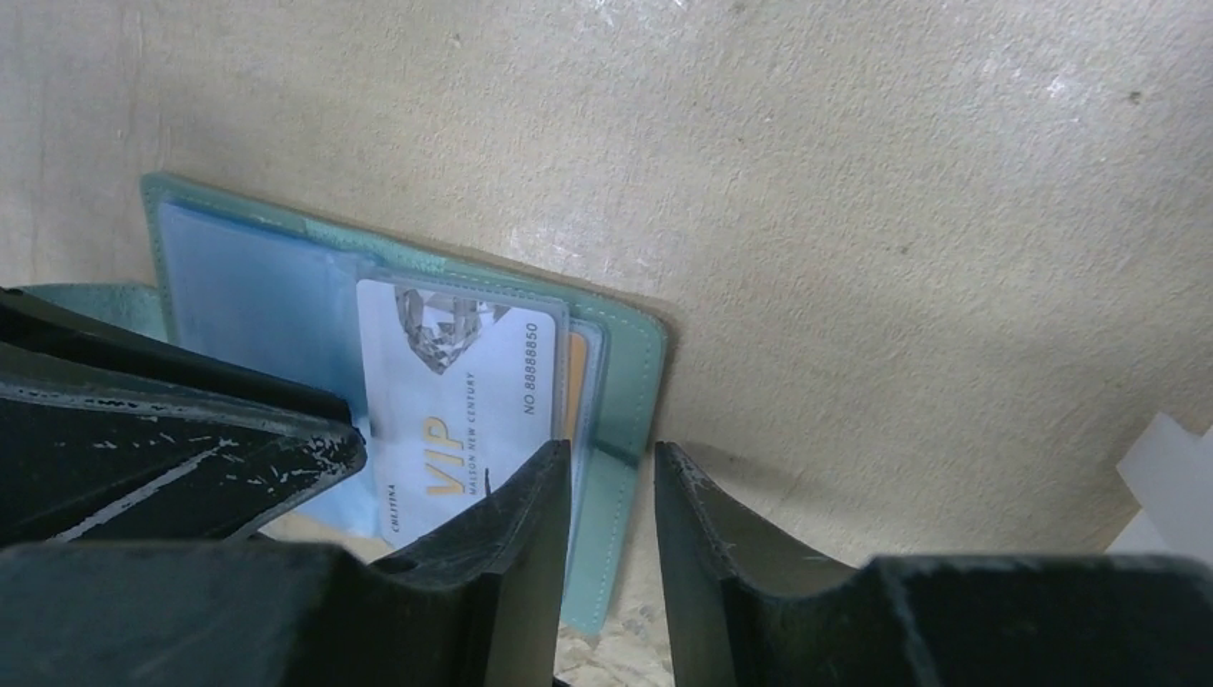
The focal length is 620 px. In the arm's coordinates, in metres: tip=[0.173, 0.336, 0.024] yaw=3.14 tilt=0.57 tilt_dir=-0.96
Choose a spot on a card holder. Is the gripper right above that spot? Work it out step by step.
Card holder: pixel (229, 286)
Spot straight below the gripper: (628, 437)
Error right in the picture ≈ -0.116 m
Error up in the picture ≈ 0.033 m
Picture right, in the arm's axes = (cos(yaw), sin(yaw)) = (cos(3.14), sin(3.14)) = (-1.000, 0.002)
Picture up, in the arm's axes = (-sin(yaw), cos(yaw)) = (-0.002, -1.000)
Move = error right × picture right + error up × picture up = -0.116 × (-1.000, 0.002) + 0.033 × (-0.002, -1.000) = (0.116, -0.033) m
New position = tip + move = (0.173, 0.336) + (0.116, -0.033) = (0.289, 0.303) m
Length of the move = √(0.116² + (-0.033)²) = 0.121 m
Lined up (within 0.02 m)? 0.121 ≥ 0.02, so no
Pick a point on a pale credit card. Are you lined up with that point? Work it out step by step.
Pale credit card: pixel (457, 349)
Spot straight below the gripper: (628, 437)
Error right in the picture ≈ -0.043 m
Error up in the picture ≈ 0.022 m
Picture right, in the arm's axes = (cos(yaw), sin(yaw)) = (cos(3.14), sin(3.14)) = (-1.000, 0.002)
Picture up, in the arm's axes = (-sin(yaw), cos(yaw)) = (-0.002, -1.000)
Move = error right × picture right + error up × picture up = -0.043 × (-1.000, 0.002) + 0.022 × (-0.002, -1.000) = (0.043, -0.022) m
New position = tip + move = (0.173, 0.336) + (0.043, -0.022) = (0.216, 0.314) m
Length of the move = √(0.043² + (-0.022)²) = 0.048 m
Lined up (within 0.02 m)? 0.048 ≥ 0.02, so no
